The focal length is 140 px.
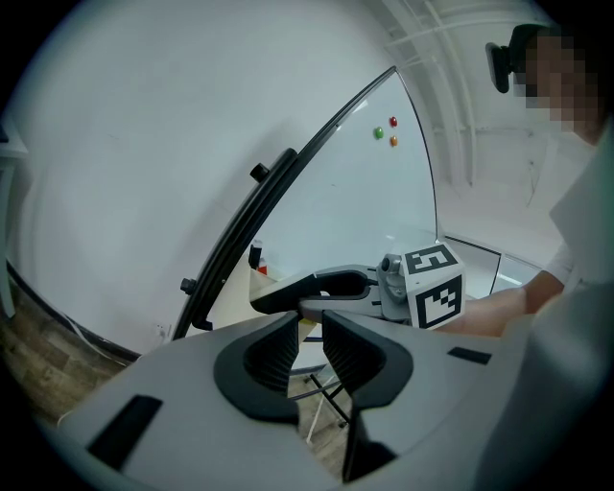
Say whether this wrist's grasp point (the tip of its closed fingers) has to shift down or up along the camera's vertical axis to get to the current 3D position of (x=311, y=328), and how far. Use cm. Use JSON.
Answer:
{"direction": "down", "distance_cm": 6.7}

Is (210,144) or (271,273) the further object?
(271,273)

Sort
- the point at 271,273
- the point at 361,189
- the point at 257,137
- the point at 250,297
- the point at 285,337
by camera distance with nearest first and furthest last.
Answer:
the point at 285,337 < the point at 250,297 < the point at 257,137 < the point at 271,273 < the point at 361,189

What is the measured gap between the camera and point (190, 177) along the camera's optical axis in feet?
0.497

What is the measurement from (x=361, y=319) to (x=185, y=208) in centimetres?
23.6

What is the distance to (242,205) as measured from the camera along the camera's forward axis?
0.182 metres

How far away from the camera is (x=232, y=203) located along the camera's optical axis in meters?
0.188

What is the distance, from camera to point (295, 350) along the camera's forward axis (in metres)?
0.099

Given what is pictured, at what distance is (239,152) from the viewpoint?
0.172 m

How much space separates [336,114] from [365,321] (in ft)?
1.065

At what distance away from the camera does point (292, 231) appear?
24.2 centimetres

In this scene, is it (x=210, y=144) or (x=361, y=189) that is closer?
(x=210, y=144)

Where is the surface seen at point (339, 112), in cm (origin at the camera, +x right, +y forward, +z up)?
(6.0, 21.9, 25.0)

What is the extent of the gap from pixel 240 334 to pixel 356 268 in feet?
0.566

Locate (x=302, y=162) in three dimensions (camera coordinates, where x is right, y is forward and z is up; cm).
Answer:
(-0.8, 21.2, 12.8)

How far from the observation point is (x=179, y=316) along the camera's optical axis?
0.557 ft

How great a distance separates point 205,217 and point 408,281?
25.1 cm

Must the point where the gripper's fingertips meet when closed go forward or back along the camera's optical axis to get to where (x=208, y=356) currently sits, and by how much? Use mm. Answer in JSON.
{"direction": "back", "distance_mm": 58}

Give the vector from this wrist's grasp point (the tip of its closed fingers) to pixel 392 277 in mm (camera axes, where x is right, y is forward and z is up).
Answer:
(91, 42, 13)

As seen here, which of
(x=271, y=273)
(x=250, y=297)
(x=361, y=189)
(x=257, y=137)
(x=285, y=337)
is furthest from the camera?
(x=361, y=189)

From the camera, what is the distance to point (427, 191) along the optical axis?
0.565m

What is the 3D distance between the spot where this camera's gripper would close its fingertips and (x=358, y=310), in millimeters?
54

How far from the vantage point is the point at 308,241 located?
266 millimetres

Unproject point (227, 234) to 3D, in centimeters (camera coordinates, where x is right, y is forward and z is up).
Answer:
(-10.6, 17.9, 1.1)

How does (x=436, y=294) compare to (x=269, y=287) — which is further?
(x=269, y=287)

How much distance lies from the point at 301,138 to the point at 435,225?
1082mm

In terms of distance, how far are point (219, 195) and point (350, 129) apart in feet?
0.897
